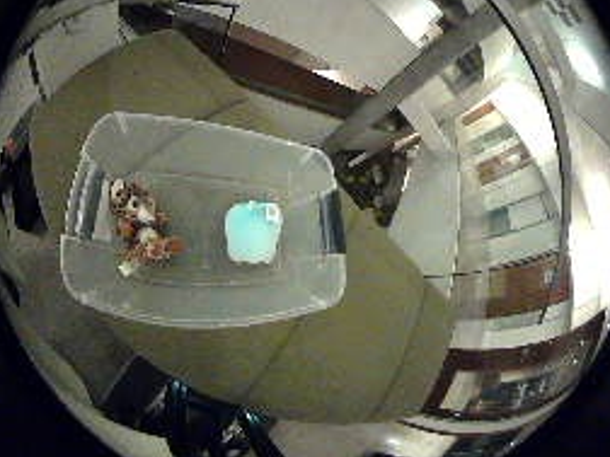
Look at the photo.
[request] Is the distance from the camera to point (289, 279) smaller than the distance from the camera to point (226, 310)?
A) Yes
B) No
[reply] B
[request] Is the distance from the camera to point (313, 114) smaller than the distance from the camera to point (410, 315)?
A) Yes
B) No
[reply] B
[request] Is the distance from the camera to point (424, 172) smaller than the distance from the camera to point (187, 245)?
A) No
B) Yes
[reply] A
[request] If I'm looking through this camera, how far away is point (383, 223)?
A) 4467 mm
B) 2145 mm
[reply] A
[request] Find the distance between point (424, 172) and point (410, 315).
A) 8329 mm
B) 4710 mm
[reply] B
